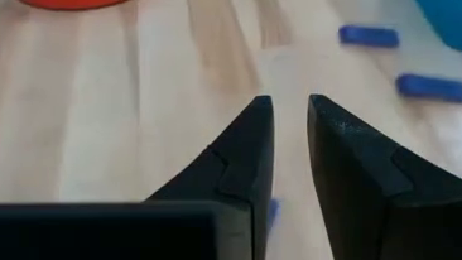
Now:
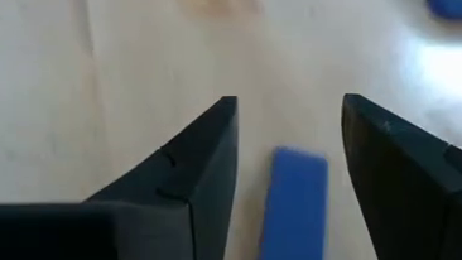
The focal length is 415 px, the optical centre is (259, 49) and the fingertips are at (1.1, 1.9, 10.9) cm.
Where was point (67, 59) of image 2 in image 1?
[123, 125]
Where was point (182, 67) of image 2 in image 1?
[197, 132]
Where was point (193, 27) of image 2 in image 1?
[210, 101]
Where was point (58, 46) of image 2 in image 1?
[119, 115]
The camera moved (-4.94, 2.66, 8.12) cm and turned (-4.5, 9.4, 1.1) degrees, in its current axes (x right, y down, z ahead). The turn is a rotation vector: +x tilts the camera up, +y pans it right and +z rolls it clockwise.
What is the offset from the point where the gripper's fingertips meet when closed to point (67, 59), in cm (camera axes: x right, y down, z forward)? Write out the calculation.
In image 1: (123, 125)
Lens distortion: small
With the camera's turn undone = (123, 125) rotated by (4.5, -9.4, -1.1) degrees = (46, 99)
Disparity in y = 99 − 59 = 40 px
Pixels from centre = 99 − 49 = 50 px
Depth = (focal length × move down − pixels from centre × move ahead) / disparity = (415 × 2.66 − 50 × 8.12) / 40 = (1103.9 − 406) / 40 = 697.9 / 40 = 17.4 cm
Right of the camera = (x − centre x) × depth / focal length = (67 − 259) × 17.4 / 415 = -8.1 cm
Down from the camera = (y − centre y) × depth / focal length = (59 − 49) × 17.4 / 415 = 0.4 cm
From the fingertips = (right, down, depth) − fingertips = (-8.1, 0.4, 17.4) − (1.1, 1.9, 10.9) = (-9.2, -1.5, 6.5) cm
If I closed now, would that point be between the fingertips? no
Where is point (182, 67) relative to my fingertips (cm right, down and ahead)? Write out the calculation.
In image 1: (197, 132)
Lens distortion: small
With the camera's turn undone = (197, 132) rotated by (4.5, -9.4, -1.1) degrees = (128, 103)
Disparity in x = 128 − 182 = -54 px
Pixels from centre = 128 − 259 = -131 px
Depth = (focal length × move right − pixels from centre × move ahead) / disparity = (415 × (-4.94) − (-131) × 8.12) / (-54) = (-2050.1 − (-1063.72)) / (-54) = -986.38 / (-54) = 18.3 cm
Right of the camera = (x − centre x) × depth / focal length = (182 − 259) × 18.3 / 415 = -3.4 cm
Down from the camera = (y − centre y) × depth / focal length = (67 − 49) × 18.3 / 415 = 0.8 cm
From the fingertips = (right, down, depth) − fingertips = (-3.4, 0.8, 18.3) − (1.1, 1.9, 10.9) = (-4.5, -1.1, 7.4) cm
If I closed now, would that point be between the fingertips? no
